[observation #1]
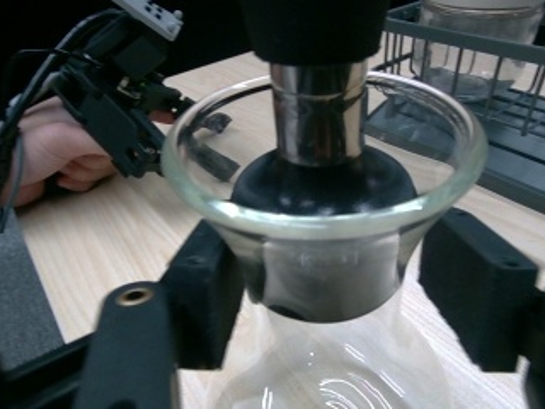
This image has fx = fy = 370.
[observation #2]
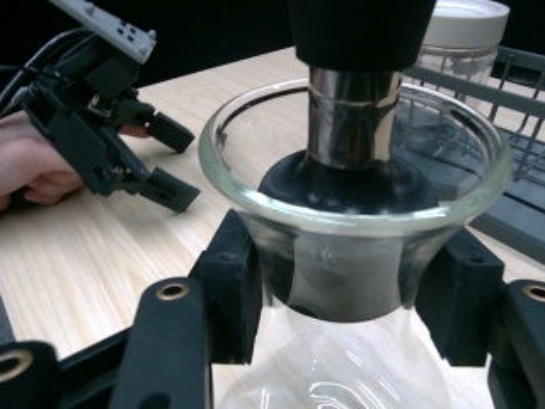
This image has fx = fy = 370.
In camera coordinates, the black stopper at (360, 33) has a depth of 5.3 cm.
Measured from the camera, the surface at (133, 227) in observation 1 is 27.4 cm away.
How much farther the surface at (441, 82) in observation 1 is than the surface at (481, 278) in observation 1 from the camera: 20.9 cm.
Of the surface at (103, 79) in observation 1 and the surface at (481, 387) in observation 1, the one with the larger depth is the surface at (103, 79) in observation 1.
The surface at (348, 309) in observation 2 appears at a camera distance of 7.5 cm.
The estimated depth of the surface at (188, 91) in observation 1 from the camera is 46.7 cm.
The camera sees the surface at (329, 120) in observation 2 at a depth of 6.6 cm.
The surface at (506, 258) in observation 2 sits 24.2 cm from the camera.
